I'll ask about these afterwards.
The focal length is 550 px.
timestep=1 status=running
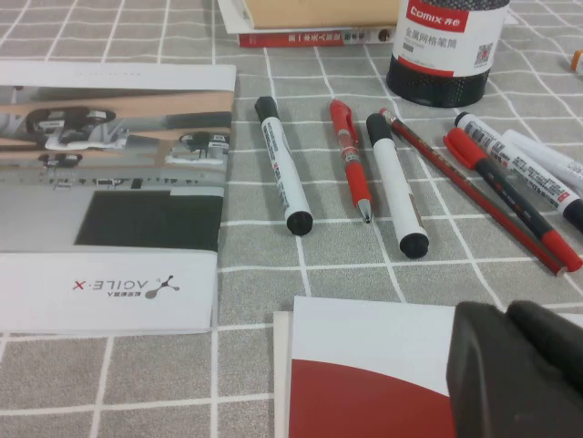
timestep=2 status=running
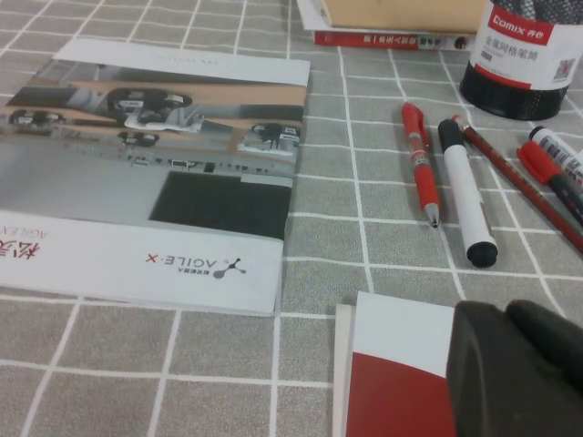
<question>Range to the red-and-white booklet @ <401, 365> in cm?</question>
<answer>Looks like 24.8 cm.</answer>
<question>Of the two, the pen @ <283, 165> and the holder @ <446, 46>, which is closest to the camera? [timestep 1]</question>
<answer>the pen</answer>
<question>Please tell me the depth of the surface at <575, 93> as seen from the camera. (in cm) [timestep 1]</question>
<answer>Roughly 46.8 cm from the viewpoint.</answer>
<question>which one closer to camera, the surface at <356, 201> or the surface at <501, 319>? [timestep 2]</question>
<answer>The surface at <501, 319> is in front.</answer>
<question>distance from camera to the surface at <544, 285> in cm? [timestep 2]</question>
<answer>About 29.9 cm.</answer>
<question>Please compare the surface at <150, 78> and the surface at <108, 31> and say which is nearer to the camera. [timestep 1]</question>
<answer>The surface at <150, 78>.</answer>
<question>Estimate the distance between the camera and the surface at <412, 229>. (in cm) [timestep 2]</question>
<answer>I'd say 32.7 cm.</answer>
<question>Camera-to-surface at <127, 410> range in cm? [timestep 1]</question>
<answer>Its depth is about 23.2 cm.</answer>
